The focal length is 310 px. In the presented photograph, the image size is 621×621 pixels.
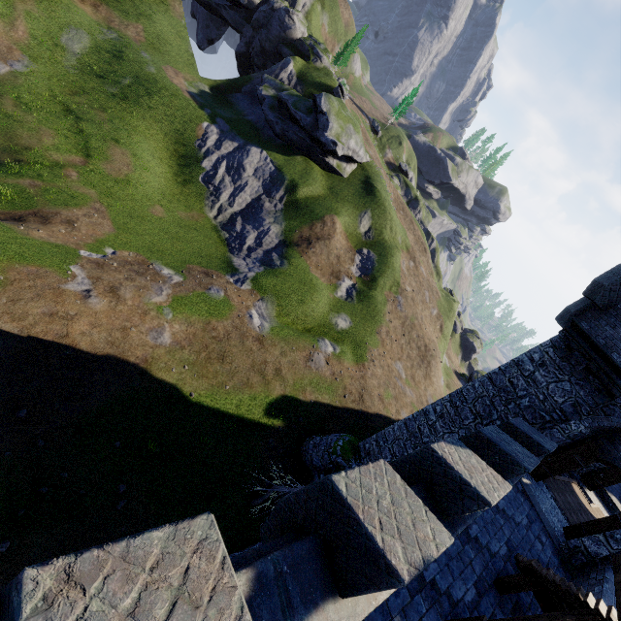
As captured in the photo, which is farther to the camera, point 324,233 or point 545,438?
point 324,233

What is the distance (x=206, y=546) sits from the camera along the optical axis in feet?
8.59

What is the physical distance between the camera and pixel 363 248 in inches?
1671

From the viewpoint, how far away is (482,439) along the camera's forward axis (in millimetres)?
8117

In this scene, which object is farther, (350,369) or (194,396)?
(350,369)

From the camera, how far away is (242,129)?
1599 inches

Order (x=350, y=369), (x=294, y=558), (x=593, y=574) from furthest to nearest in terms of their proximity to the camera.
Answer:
1. (x=350, y=369)
2. (x=593, y=574)
3. (x=294, y=558)

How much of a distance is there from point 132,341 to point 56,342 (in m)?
3.37

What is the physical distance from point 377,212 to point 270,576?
46.0m

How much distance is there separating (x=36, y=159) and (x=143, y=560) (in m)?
34.9

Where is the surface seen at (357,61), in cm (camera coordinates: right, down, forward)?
(1090, -5766, 7194)

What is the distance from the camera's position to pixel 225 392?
751 inches

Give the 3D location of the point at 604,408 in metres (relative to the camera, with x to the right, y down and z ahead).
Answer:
(10.34, 3.43, 10.91)

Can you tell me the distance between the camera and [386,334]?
3481 cm

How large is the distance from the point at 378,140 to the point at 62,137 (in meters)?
56.5

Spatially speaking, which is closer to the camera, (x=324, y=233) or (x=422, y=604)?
(x=422, y=604)

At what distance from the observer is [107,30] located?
36812 millimetres

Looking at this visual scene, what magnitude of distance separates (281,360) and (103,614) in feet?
71.1

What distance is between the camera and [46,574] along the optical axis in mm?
2027

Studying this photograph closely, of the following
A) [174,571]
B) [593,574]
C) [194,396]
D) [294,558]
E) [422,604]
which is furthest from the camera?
[194,396]

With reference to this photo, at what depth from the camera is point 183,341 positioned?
1984 cm

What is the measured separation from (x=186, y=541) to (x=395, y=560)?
2.24 meters

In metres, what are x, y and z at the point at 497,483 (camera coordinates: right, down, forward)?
(3.60, 3.34, 5.98)
